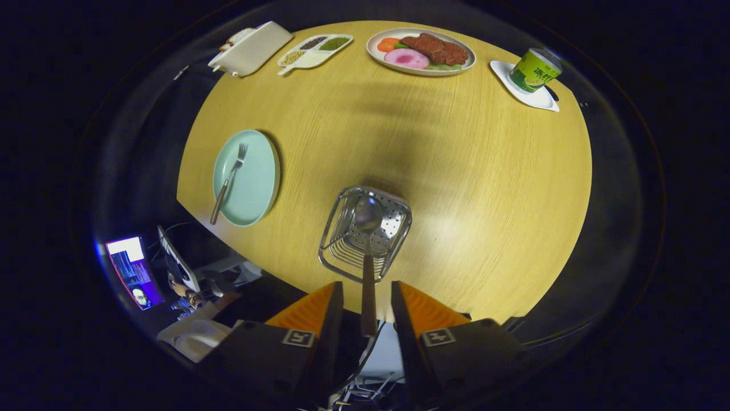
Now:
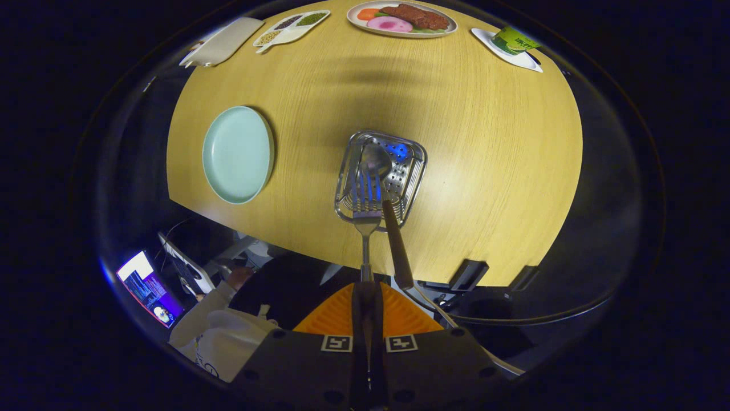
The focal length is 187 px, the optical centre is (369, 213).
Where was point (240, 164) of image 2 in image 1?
[246, 188]
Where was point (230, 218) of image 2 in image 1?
[228, 236]
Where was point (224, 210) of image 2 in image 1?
[225, 228]
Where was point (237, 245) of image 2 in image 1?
[232, 258]
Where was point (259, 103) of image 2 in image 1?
[273, 130]
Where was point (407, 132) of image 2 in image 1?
[405, 186]
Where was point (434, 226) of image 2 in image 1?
[419, 279]
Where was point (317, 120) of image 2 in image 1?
[322, 161]
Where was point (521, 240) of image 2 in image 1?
[509, 296]
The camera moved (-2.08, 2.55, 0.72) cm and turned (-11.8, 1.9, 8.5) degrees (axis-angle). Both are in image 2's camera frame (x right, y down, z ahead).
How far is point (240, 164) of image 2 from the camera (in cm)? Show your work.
In image 1: (246, 188)
Lens distortion: too large to triangulate
Depth by eye ≈ 28.5 cm
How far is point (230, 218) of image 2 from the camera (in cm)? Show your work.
In image 1: (228, 236)
Lens distortion: too large to triangulate
Depth by eye ≈ 35.3 cm
